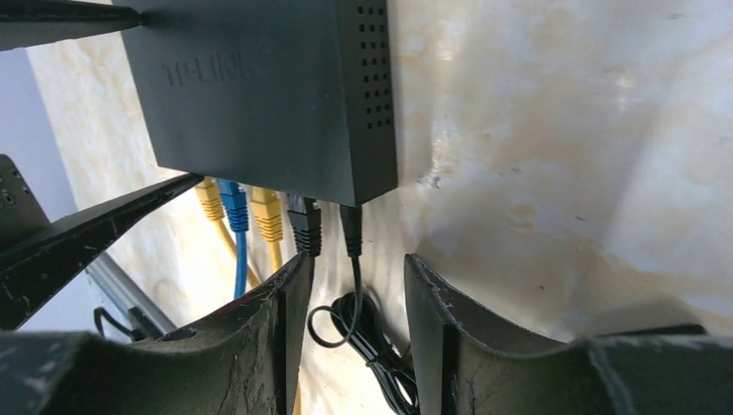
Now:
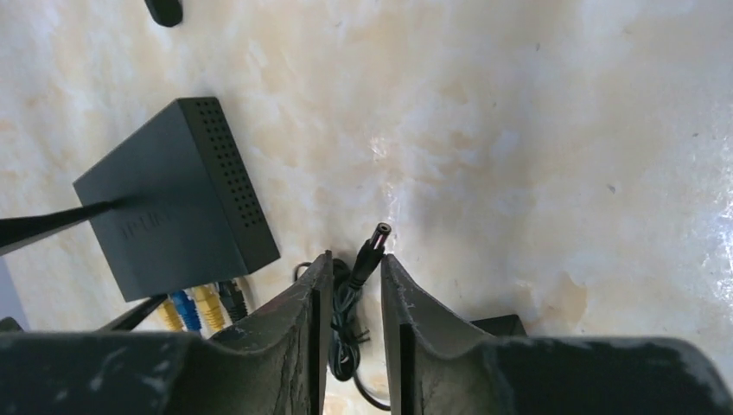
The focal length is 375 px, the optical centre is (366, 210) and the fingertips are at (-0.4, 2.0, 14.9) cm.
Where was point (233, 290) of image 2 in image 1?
[310, 206]
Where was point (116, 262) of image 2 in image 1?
[150, 108]
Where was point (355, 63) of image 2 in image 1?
out of view
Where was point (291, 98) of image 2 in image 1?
out of view
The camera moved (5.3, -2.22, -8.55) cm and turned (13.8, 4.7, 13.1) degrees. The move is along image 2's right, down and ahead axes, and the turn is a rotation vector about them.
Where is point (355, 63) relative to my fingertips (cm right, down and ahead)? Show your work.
Match in image 1: out of view, so can't triangulate
Depth by eye ≈ 16.3 cm
Right of the camera = (x - centre x) * depth / focal length = (355 - 366) * 16.3 / 375 = -0.5 cm
Down from the camera = (y - centre y) * depth / focal length = (63 - 210) * 16.3 / 375 = -6.4 cm
From the fingertips = (right, down, depth) - fingertips = (-0.5, -6.4, 16.3) - (-0.4, 2.0, 14.9) = (-0.1, -8.4, 1.4) cm
Would closing now pinch that exact spot? no
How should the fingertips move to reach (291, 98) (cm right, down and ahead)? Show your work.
Match in image 1: out of view, so can't triangulate
Depth by eye ≈ 18.5 cm
Right of the camera = (x - centre x) * depth / focal length = (291 - 366) * 18.5 / 375 = -3.7 cm
Down from the camera = (y - centre y) * depth / focal length = (98 - 210) * 18.5 / 375 = -5.5 cm
From the fingertips = (right, down, depth) - fingertips = (-3.7, -5.5, 18.5) - (-0.4, 2.0, 14.9) = (-3.3, -7.5, 3.6) cm
Would closing now pinch that exact spot? no
